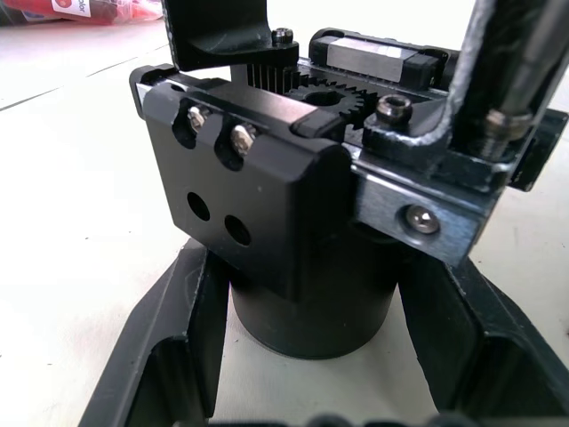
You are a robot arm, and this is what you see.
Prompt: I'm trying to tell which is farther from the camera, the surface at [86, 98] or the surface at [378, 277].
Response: That's the surface at [86, 98].

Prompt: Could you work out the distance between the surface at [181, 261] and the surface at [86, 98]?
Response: Looks like 20.5 cm.

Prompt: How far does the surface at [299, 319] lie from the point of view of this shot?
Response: Approximately 7.7 cm.

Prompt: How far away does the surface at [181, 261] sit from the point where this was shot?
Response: I'd say 7.1 cm.

